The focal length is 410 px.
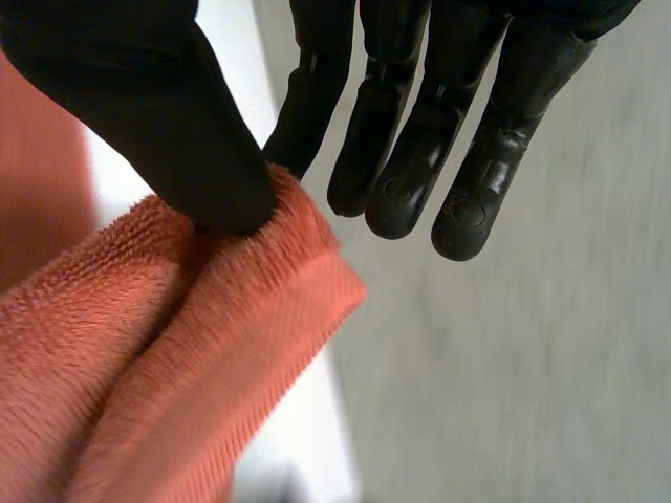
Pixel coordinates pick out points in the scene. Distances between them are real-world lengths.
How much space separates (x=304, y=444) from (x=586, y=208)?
451 mm

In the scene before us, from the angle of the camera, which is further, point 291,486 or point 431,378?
point 431,378

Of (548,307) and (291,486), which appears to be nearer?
(291,486)

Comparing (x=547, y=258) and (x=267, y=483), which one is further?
(x=547, y=258)

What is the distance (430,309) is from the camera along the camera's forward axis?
58.1cm

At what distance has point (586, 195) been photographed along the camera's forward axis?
52.2 centimetres

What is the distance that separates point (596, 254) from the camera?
0.52 m

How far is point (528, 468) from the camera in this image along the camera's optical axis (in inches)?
21.20

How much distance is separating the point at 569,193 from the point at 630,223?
78 mm

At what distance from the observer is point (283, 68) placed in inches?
25.81

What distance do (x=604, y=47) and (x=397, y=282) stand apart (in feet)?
1.32

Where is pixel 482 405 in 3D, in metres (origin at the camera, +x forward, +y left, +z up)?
(0.557, -0.205, -0.213)

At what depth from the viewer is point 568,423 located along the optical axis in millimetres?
525

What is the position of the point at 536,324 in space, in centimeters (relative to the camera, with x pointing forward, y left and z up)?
(53.8, -26.7, -10.0)

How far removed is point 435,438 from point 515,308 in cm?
21.3

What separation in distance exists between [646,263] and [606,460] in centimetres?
25.0

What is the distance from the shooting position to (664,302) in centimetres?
49.5

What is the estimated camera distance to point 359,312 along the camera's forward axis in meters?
0.61

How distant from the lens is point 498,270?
0.55 meters

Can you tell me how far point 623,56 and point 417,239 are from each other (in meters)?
0.34

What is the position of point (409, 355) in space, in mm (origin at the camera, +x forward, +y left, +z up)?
(589, -111, -154)
